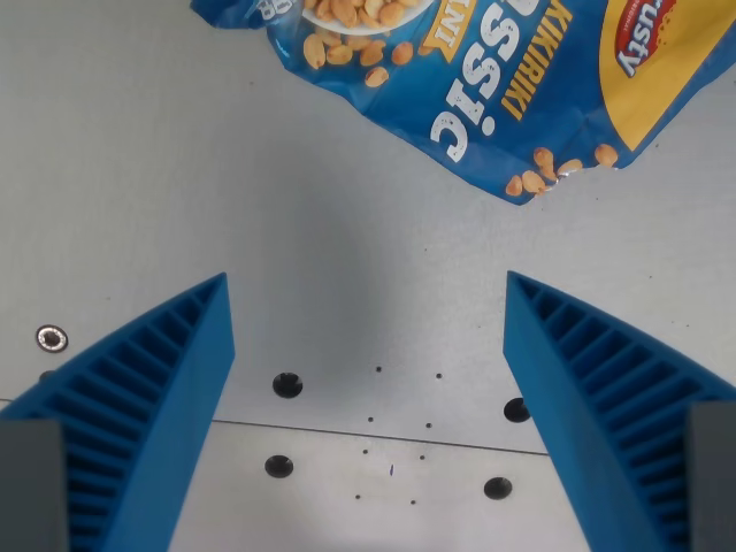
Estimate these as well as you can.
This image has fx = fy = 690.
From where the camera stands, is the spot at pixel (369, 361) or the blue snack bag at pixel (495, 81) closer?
the blue snack bag at pixel (495, 81)
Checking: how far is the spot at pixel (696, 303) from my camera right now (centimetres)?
39.2 centimetres
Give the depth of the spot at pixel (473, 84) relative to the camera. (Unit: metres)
0.323 metres
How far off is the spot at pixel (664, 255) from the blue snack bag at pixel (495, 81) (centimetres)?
14.2 centimetres
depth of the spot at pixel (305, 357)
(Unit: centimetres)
40.4 centimetres
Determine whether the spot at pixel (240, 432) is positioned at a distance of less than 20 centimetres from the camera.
no
